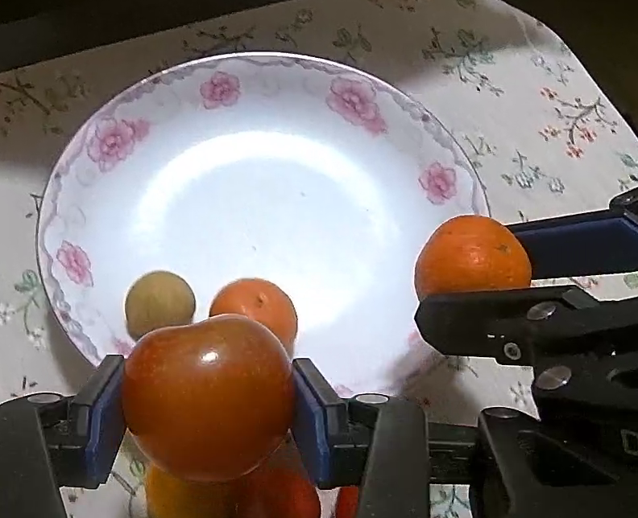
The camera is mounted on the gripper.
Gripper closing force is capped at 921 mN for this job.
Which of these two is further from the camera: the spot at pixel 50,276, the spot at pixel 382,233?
spot at pixel 382,233
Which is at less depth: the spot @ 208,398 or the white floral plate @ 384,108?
spot @ 208,398
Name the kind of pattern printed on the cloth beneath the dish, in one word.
Floral
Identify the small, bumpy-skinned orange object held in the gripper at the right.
It is a small orange citrus fruit, such as a mandarin.
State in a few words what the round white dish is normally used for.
Serving or holding food
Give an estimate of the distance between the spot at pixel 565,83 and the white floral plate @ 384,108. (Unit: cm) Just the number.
14.3
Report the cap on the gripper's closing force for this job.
The gripper's closing force is capped at 921 mN.
